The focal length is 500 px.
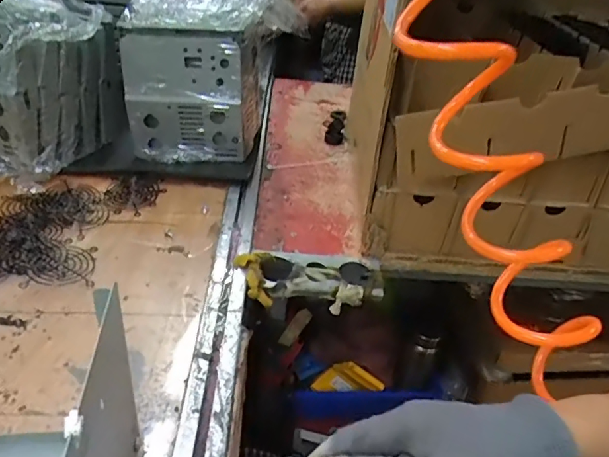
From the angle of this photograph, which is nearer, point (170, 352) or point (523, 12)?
point (170, 352)

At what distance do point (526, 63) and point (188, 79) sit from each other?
0.387 metres

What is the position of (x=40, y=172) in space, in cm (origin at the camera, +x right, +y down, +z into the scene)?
(-32.3, -6.9, 61.7)

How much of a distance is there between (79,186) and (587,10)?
660 mm

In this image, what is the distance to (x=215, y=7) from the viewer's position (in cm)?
59.3

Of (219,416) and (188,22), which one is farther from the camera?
(188,22)

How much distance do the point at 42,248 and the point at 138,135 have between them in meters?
0.207

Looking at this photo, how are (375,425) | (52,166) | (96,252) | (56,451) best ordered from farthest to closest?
(52,166) > (96,252) > (56,451) > (375,425)

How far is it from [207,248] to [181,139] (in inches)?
7.32

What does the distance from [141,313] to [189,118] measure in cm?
28.0

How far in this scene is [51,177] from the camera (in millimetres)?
638

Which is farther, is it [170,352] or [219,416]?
[170,352]

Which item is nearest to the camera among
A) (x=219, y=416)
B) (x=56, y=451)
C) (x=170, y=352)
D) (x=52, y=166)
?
(x=56, y=451)

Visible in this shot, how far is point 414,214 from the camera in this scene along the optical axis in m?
0.567

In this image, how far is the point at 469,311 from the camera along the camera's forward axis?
79.7cm

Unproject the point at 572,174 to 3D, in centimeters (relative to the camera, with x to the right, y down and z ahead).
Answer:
(28.1, -5.7, 52.7)

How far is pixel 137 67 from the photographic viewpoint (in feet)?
2.027

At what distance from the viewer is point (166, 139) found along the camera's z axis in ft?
2.210

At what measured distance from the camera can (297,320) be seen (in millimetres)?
659

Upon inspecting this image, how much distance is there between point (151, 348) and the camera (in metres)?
0.456

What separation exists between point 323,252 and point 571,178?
0.910 feet

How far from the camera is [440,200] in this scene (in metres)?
0.540

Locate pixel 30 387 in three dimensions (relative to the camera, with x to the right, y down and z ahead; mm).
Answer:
(-224, 130, 413)
